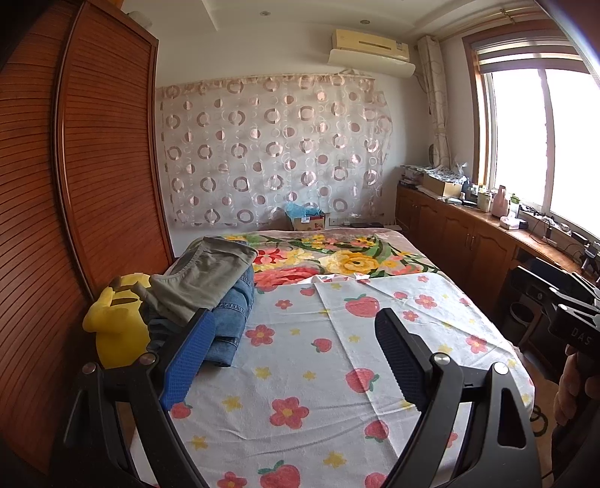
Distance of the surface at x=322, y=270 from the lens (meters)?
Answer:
1.09
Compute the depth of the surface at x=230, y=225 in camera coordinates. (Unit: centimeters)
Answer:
214
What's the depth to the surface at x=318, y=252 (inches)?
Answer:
50
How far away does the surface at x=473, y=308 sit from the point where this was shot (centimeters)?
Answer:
41
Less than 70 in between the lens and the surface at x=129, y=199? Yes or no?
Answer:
Yes
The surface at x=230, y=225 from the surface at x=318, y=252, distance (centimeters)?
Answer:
116
